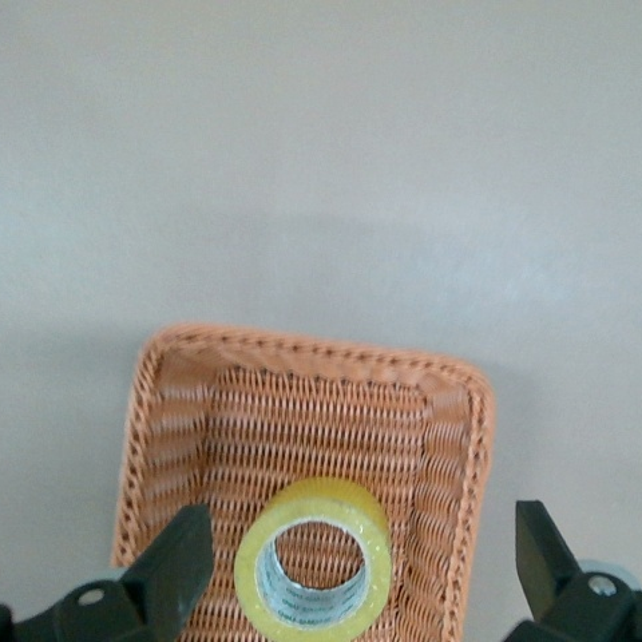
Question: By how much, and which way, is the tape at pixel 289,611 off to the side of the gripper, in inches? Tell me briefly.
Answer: Measured left/right from the fingertips, the tape at pixel 289,611 sits 2.7 inches left.

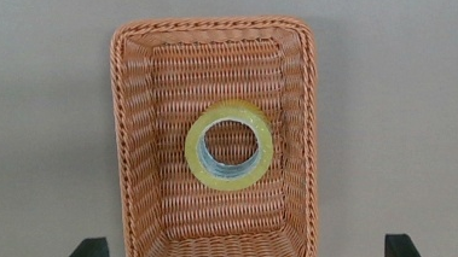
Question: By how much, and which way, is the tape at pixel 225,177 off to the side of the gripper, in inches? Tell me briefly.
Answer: Measured left/right from the fingertips, the tape at pixel 225,177 sits 2.1 inches left.

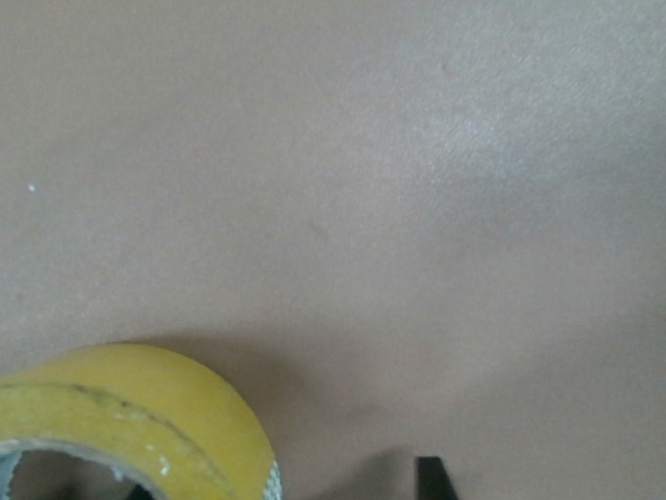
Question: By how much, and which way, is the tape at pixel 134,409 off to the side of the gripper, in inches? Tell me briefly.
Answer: Measured left/right from the fingertips, the tape at pixel 134,409 sits 1.4 inches left.

